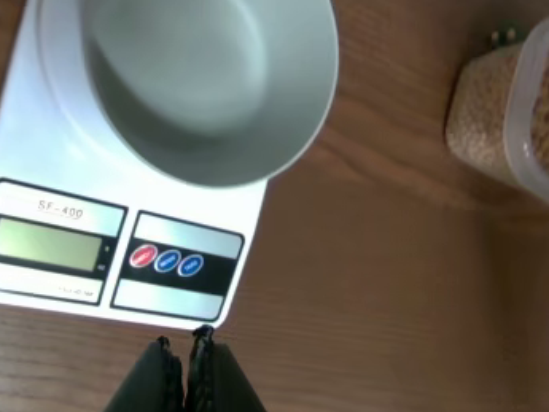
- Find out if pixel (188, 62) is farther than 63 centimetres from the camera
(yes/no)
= No.
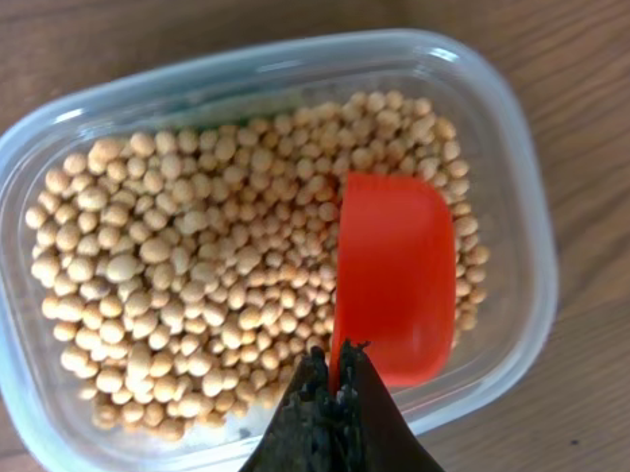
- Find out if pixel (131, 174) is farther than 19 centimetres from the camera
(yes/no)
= No.
